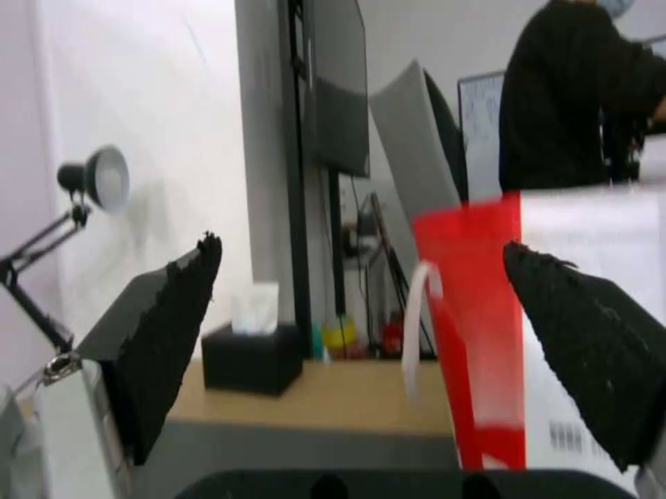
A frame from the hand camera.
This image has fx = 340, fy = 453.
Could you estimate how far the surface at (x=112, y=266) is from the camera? around 1.045 m
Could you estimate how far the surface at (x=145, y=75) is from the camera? around 0.964 m
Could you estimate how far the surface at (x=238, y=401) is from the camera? around 0.731 m
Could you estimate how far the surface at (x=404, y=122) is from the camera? around 1.786 m
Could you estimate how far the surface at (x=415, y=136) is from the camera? around 1.774 m
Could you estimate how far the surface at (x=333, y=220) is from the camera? around 1.504 m
